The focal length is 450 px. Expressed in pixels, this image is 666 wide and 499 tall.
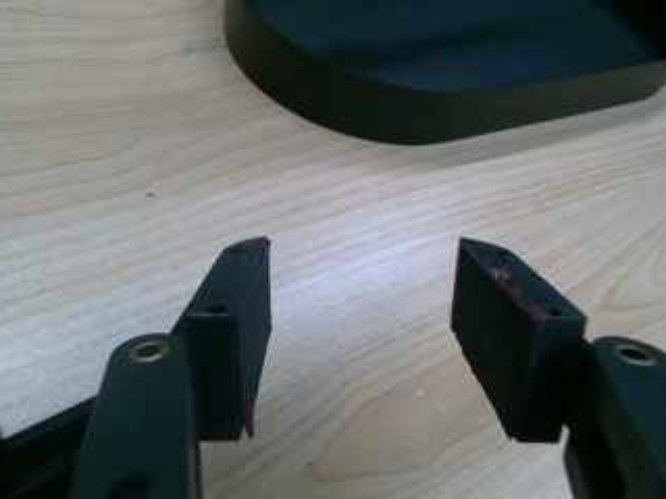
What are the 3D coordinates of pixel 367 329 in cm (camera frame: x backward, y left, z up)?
(-14.6, -1.1, -2.6)

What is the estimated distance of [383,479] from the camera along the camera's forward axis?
12.2 cm

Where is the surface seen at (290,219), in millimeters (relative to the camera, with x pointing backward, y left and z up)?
(-164, 16, 11)

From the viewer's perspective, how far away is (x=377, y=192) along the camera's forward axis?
0.594ft

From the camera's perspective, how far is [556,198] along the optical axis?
203 mm

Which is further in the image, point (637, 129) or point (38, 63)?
point (637, 129)

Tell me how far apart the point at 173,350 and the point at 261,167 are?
11.8cm

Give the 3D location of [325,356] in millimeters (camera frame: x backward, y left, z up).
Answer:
(-138, 2, -33)

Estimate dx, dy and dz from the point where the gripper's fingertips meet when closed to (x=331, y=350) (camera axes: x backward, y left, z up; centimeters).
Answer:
(-2.6, 0.7, -2.3)

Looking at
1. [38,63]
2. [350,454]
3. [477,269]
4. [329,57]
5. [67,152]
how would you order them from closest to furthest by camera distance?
[477,269]
[350,454]
[67,152]
[38,63]
[329,57]

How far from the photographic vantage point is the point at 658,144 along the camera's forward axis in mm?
247

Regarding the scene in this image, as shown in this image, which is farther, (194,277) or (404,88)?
(404,88)

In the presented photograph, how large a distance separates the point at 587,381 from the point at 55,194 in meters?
0.158

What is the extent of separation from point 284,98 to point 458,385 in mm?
134

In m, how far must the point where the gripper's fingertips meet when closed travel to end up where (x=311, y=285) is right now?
0.039

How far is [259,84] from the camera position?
198mm

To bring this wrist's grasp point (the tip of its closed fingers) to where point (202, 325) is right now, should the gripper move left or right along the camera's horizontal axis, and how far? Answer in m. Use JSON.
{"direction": "left", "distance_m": 0.027}

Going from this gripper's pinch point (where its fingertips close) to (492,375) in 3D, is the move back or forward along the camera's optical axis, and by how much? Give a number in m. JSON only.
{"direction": "back", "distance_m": 0.028}

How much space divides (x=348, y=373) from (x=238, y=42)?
0.150 meters

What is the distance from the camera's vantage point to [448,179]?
7.65 inches

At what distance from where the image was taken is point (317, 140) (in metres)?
0.190

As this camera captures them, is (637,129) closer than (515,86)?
No

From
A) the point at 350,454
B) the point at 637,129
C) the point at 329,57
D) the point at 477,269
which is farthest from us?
the point at 637,129

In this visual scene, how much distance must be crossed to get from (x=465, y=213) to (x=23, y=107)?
0.175m

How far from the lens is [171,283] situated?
0.459ft

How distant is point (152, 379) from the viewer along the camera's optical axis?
6.0 centimetres

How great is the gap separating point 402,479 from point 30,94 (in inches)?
7.41
